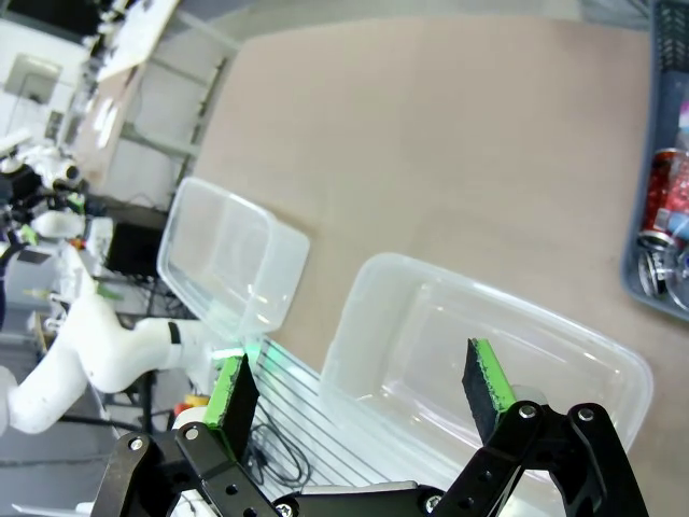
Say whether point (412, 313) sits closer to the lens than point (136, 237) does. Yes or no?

Yes.

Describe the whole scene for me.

A black gripper with green pads on its fingertips reaches over a light brown table holding two clear plastic containers. At the right edge is a dark basket with a red can and other items in it. A white robot arm, cables and other lab equipment are visible on the left.

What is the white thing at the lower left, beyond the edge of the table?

A white robot arm

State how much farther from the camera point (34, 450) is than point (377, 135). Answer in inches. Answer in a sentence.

It's 71.9 in deeper.

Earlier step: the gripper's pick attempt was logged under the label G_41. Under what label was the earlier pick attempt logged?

G_41

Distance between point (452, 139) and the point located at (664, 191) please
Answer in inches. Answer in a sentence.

I get 11.1 in.

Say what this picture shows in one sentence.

A wrist camera view shows a gripper above a table with empty clear plastic tubs and a dark basket of drinks containers, with a white robot arm off to the side.

